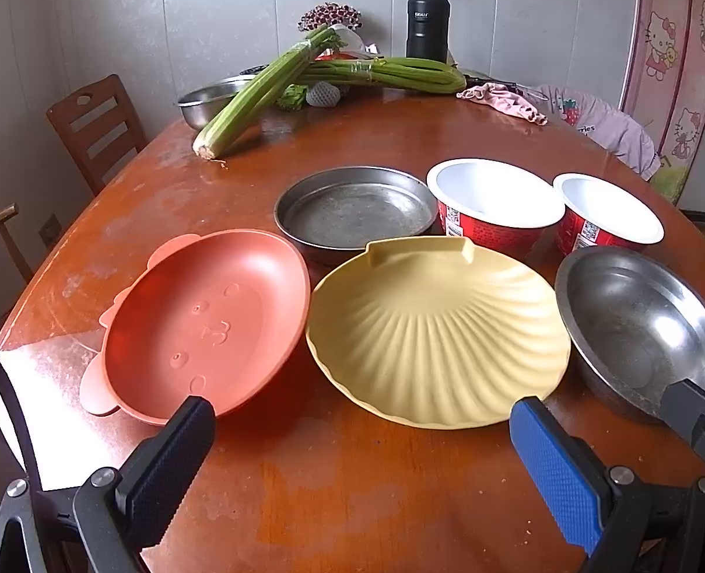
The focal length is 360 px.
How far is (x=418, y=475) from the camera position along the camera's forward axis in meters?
0.152

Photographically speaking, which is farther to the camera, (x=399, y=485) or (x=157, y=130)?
(x=157, y=130)

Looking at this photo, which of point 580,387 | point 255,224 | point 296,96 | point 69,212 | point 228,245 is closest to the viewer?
point 580,387

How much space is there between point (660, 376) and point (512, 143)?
408mm

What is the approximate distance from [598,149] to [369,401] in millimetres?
625

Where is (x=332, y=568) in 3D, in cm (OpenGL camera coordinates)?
(-1.0, -12.1, -12.0)

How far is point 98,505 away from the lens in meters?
0.052

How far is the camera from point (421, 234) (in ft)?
0.834

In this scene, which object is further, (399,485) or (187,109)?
(187,109)

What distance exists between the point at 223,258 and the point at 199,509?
0.175 meters

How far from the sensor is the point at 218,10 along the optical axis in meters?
0.875

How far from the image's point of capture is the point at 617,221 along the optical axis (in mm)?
268

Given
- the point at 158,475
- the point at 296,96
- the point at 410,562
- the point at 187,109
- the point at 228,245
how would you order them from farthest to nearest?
the point at 296,96 → the point at 187,109 → the point at 228,245 → the point at 410,562 → the point at 158,475

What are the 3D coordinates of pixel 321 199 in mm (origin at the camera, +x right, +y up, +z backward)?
(-30, 83, -336)

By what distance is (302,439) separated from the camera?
16.8 centimetres

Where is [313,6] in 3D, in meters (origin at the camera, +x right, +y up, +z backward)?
(-0.140, 0.932, -0.920)

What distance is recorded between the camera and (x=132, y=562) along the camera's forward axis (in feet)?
0.131

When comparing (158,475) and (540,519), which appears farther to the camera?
(540,519)

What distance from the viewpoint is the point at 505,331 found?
0.206m

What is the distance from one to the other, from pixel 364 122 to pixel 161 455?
540 mm

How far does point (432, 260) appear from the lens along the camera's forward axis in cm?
24.5

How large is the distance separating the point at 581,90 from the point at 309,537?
1.749m

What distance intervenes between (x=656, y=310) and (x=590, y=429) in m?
0.120
